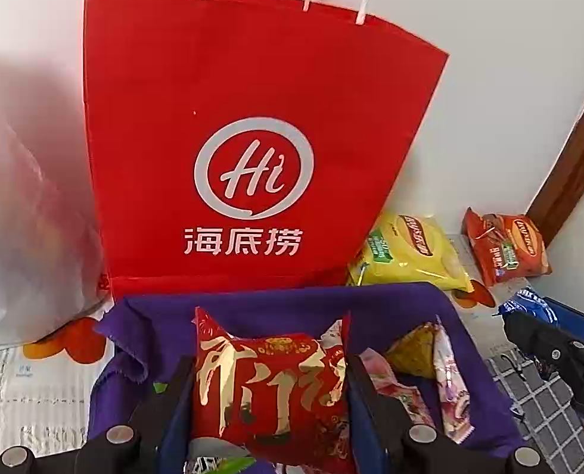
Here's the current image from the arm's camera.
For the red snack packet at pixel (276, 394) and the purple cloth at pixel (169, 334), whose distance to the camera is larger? The purple cloth.
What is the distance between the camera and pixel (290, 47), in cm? ~19.6 cm.
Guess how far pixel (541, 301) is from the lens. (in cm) ~18.1 cm.
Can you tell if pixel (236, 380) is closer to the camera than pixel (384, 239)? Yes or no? Yes.
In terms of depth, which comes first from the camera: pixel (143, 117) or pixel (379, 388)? Pixel (143, 117).
